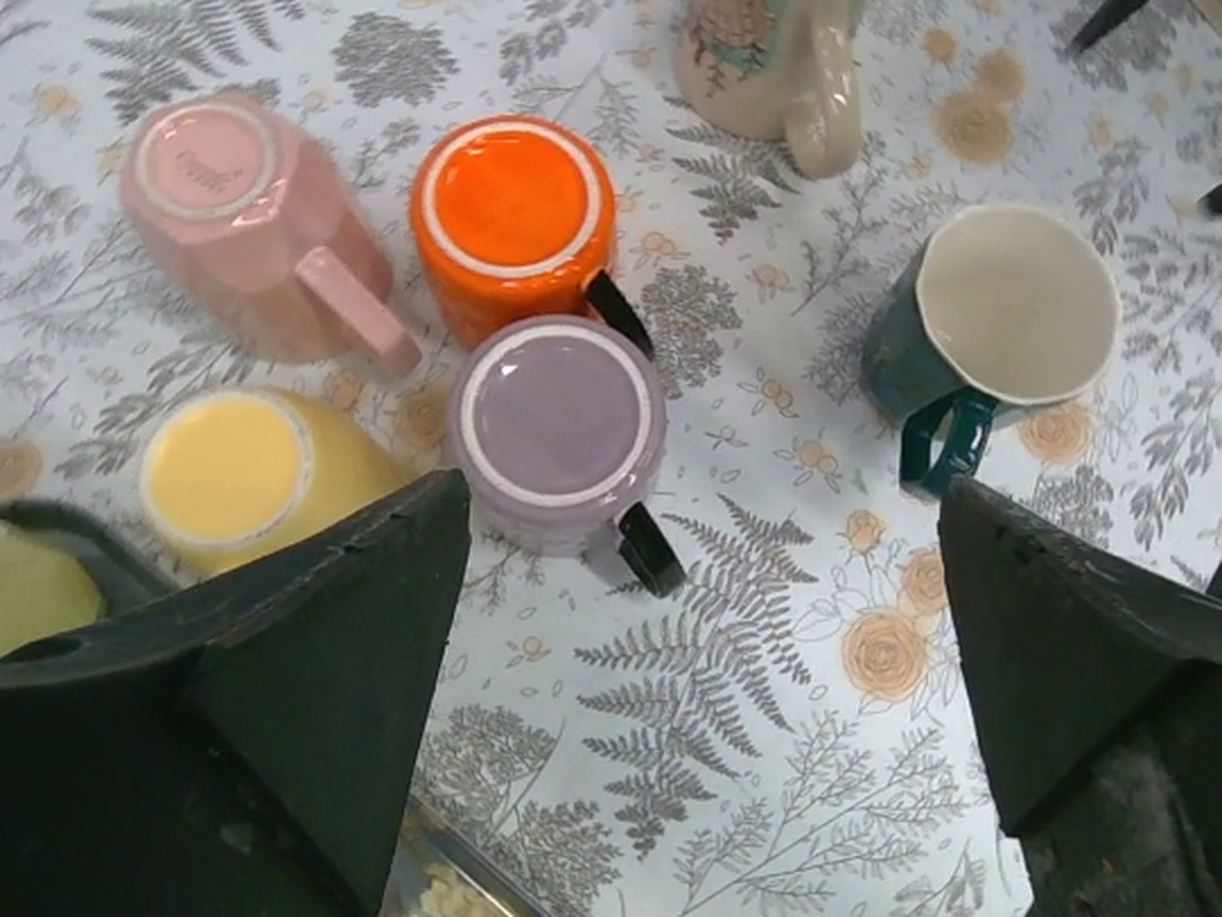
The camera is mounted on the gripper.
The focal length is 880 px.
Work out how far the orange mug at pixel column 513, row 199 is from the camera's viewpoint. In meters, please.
About 0.356 m
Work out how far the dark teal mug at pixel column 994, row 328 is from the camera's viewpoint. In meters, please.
About 0.382 m
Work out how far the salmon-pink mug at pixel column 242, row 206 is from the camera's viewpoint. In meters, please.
About 0.310 m
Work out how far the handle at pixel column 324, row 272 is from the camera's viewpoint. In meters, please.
About 0.339 m
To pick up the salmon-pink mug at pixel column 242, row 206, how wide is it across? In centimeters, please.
About 7.3 cm
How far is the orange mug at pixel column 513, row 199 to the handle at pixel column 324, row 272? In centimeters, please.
About 7.8 cm
